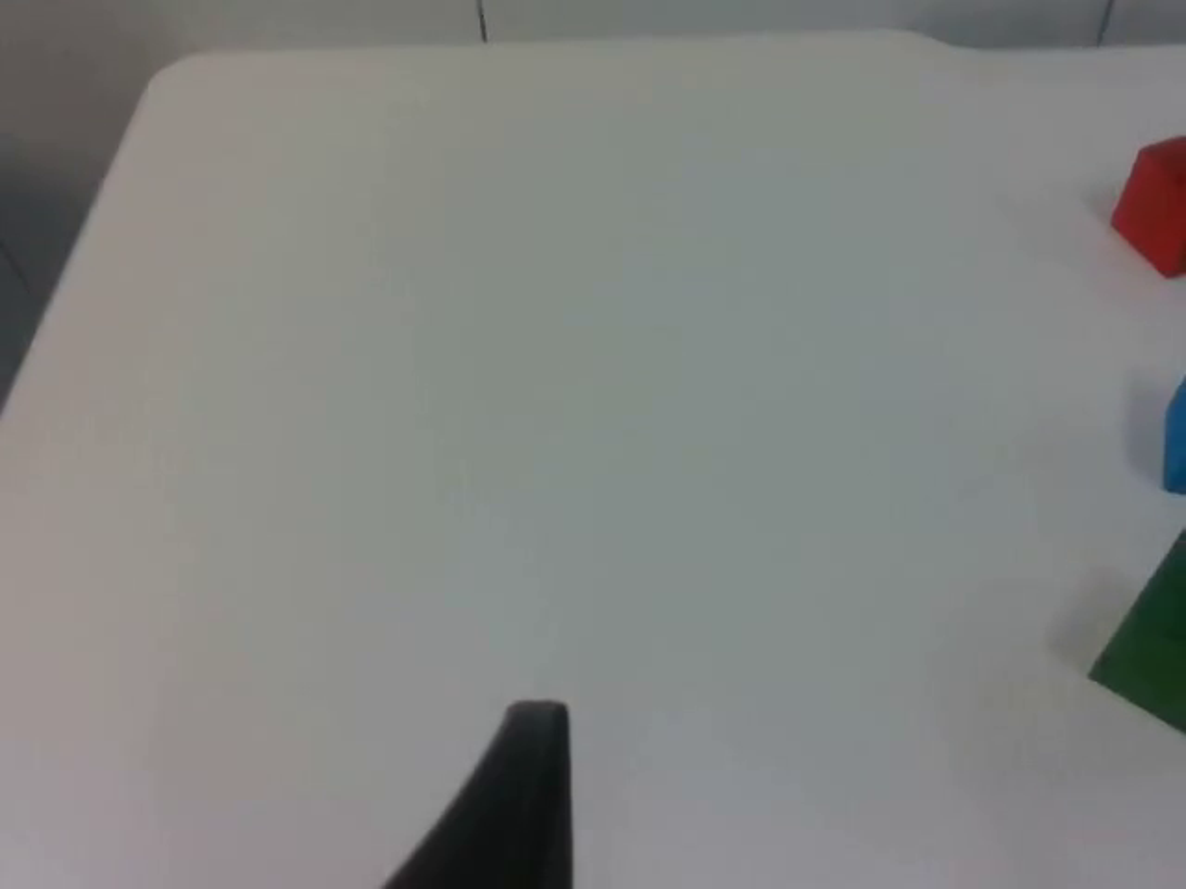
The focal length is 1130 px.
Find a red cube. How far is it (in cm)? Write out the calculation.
Location: (1151, 212)
Endpoints: (1148, 145), (1148, 260)
Size in pixels = 260 - 145 = 115 px
True size: about 5.7 cm
Depth = focal length * true size / size in pixels = 1130 * 5.7 / 115 = 56.0 cm
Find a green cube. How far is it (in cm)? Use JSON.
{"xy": [1142, 662], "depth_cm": 41.9}
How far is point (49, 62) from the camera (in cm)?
75.8
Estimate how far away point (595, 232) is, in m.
0.623
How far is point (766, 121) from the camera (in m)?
0.678
